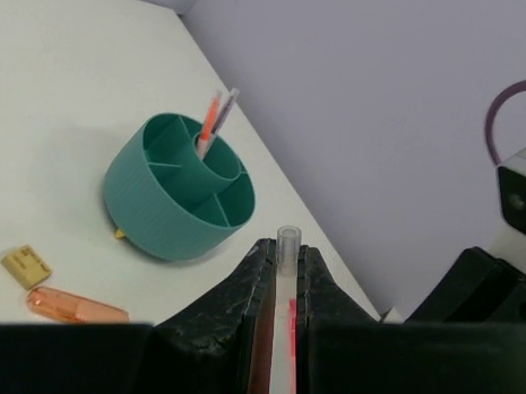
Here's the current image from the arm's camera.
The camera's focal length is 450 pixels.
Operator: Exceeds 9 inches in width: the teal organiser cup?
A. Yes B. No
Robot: B.
